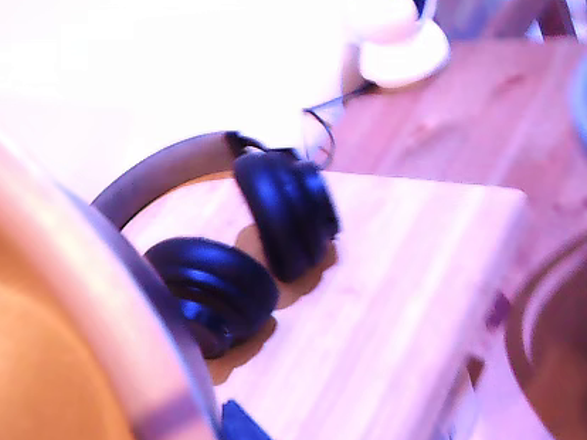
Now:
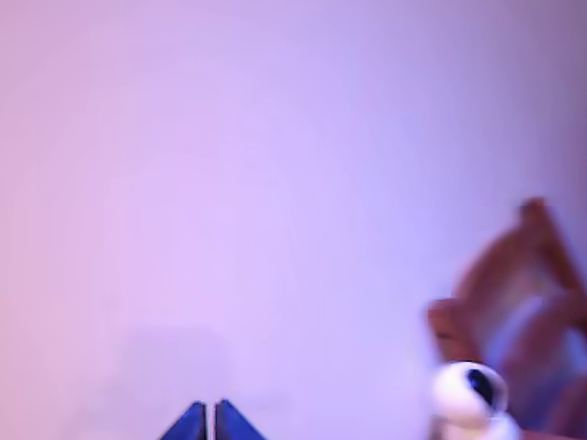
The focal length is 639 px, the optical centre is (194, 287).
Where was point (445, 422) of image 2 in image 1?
[364, 43]
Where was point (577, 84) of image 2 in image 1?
out of view
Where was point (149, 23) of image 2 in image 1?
out of view
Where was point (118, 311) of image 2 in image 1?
out of view
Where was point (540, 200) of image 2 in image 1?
out of view
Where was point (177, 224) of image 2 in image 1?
out of view
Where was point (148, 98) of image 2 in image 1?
out of view
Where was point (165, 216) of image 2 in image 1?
out of view
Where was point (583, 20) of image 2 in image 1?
out of view
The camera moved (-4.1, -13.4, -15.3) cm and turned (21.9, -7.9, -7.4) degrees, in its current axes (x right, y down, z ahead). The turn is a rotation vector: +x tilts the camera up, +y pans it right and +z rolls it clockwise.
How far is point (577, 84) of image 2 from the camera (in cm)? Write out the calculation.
In image 1: out of view, so can't triangulate
Depth ≈ 104.2 cm
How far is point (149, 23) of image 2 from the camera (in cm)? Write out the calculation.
In image 1: out of view, so can't triangulate
Depth ≈ 56.1 cm
